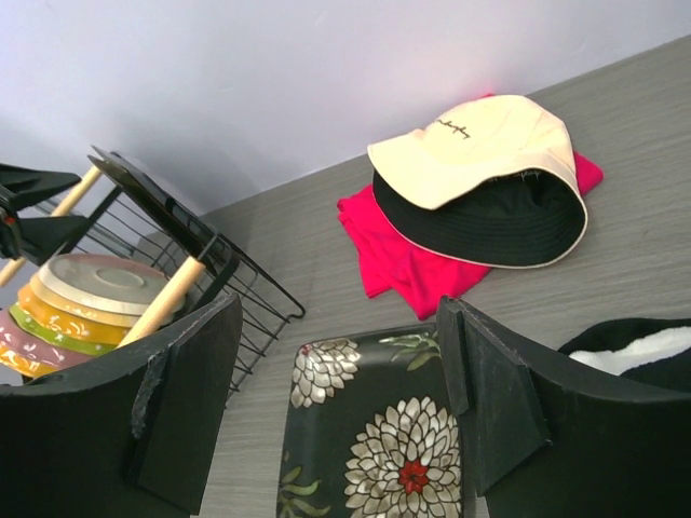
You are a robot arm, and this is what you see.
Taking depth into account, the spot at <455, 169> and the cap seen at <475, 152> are 0.030 m apart.
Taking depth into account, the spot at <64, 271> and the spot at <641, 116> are 0.761 m apart.
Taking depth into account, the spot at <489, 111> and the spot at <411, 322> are 0.271 m apart.
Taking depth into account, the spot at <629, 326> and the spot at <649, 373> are 0.069 m apart.
